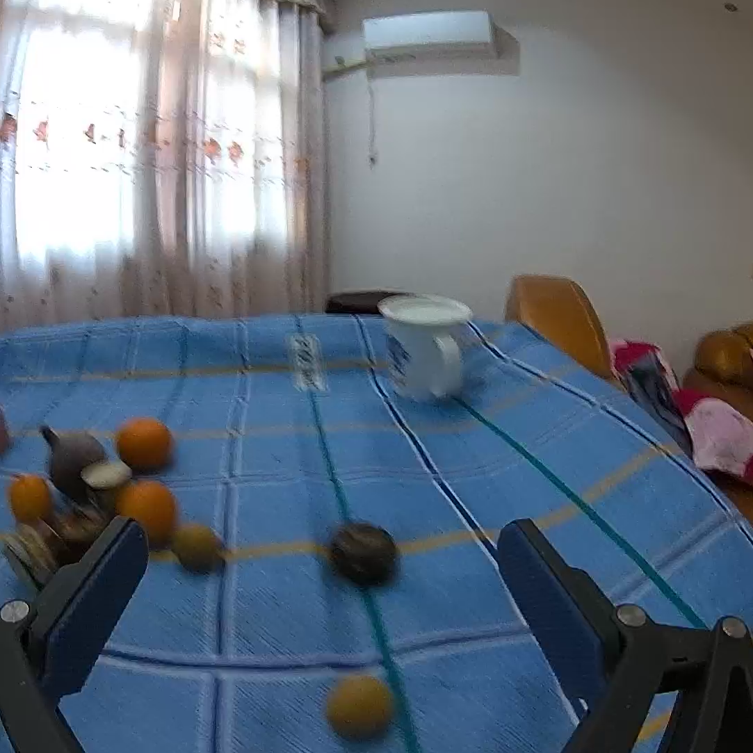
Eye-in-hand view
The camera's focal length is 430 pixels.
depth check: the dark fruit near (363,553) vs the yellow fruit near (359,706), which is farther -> the dark fruit
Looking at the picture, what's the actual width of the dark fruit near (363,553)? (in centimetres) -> Just about 3.8 cm.
